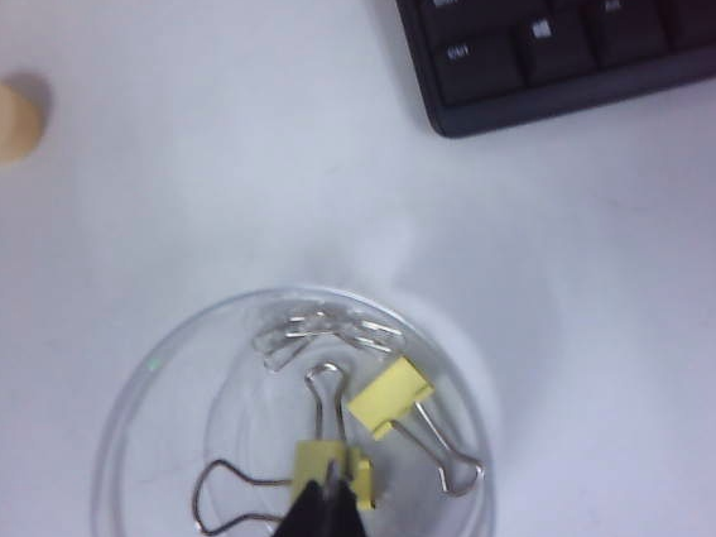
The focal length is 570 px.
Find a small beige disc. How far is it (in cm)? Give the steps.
Position in the image: (3, 119)
Edge pixels: (8, 84), (8, 162)
Span in the image = 162 − 84 = 78 px
True span ≈ 3.2 cm
Distance = focal length × true span ÷ span in the image = 570 × 3.2 ÷ 78 = 23.4 cm
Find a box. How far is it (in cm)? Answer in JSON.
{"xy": [161, 356], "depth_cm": 21.0}
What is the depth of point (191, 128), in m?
0.221
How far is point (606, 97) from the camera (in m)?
0.189
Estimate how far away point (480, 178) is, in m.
0.205
